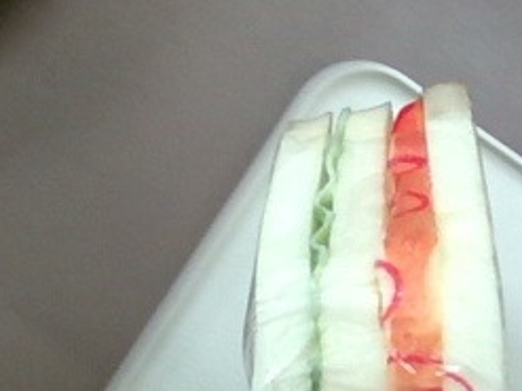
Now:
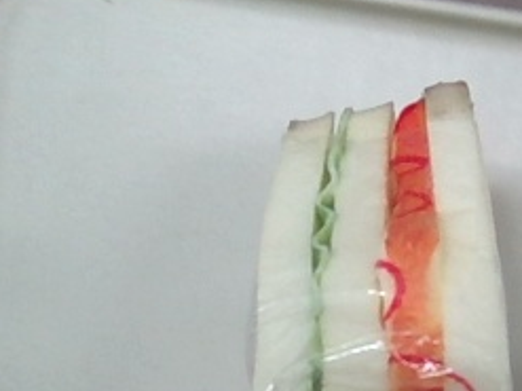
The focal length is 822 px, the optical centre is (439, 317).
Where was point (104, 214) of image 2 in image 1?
hidden
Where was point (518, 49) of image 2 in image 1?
out of view
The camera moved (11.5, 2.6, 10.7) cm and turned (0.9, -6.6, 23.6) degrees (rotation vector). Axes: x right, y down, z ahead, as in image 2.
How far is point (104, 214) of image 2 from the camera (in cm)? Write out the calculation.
In image 1: hidden, so can't triangulate
Depth by eye ≈ 28.7 cm
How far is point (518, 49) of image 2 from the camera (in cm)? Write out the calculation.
In image 1: out of view, so can't triangulate
Depth by eye ≈ 26.1 cm
